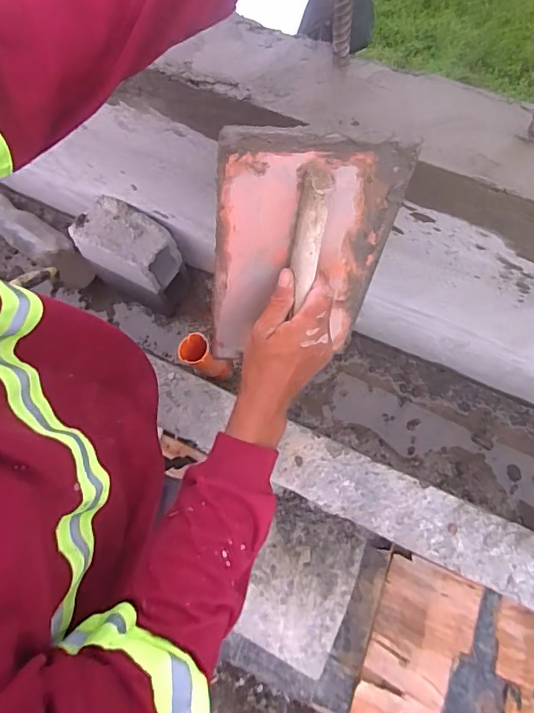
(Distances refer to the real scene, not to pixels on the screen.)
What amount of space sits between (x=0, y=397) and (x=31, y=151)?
0.603ft

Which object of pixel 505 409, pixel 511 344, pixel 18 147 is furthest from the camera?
pixel 505 409

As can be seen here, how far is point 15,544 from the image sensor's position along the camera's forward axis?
29.9cm

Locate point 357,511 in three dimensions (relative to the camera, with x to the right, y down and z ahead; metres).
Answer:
(0.142, 0.211, 0.758)

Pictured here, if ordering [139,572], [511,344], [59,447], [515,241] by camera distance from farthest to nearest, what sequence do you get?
[511,344], [139,572], [515,241], [59,447]

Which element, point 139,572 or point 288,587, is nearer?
point 139,572

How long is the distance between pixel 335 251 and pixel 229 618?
32.0 cm

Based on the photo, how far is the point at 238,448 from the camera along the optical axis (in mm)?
449

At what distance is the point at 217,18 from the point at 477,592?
1.442 m

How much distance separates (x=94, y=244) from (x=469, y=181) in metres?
0.729

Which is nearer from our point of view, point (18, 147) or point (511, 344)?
point (18, 147)

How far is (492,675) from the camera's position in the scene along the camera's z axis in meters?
1.295

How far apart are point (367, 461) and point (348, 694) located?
2.682 ft

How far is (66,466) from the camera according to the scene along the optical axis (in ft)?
1.279

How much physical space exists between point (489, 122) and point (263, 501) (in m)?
0.413

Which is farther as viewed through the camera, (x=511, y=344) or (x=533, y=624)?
(x=533, y=624)

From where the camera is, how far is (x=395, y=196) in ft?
1.265

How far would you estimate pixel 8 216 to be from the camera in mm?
1138

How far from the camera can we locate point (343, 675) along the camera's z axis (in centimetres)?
132.3

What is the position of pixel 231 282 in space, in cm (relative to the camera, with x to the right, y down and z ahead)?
(-3.4, -8.5, 47.5)

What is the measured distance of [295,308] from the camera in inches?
17.13

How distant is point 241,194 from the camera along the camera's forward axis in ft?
1.235

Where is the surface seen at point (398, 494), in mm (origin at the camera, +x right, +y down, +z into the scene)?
(204, 189, 753)
